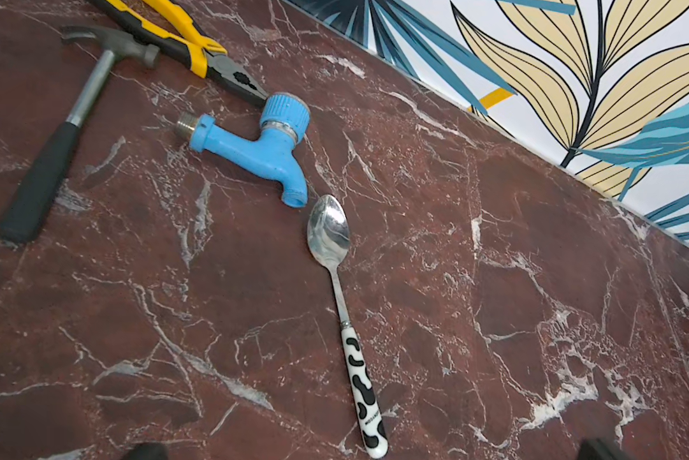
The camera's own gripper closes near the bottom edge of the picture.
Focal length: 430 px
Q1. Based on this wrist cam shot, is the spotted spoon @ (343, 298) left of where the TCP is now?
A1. Yep.

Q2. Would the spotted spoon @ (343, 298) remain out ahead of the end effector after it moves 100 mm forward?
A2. Yep.

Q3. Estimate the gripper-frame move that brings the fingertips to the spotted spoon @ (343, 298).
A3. Left: 22 mm, down: 116 mm and forward: 206 mm.

